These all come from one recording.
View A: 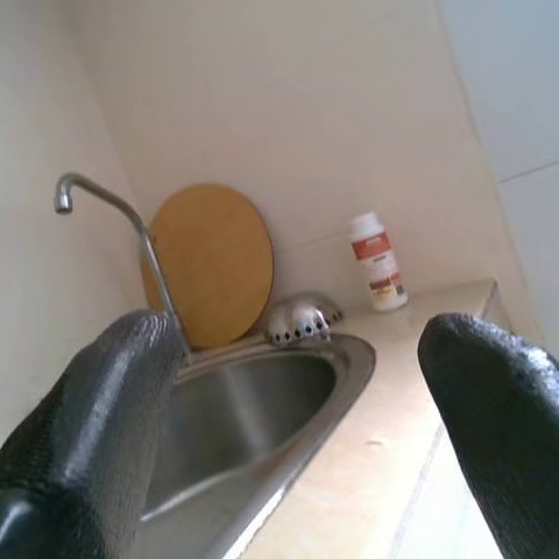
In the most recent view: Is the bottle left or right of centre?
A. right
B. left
A
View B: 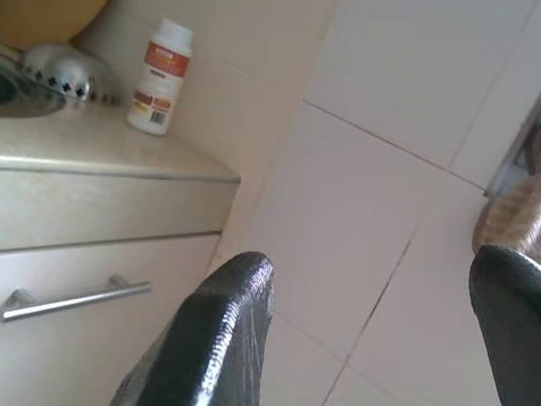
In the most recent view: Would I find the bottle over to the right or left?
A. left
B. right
A
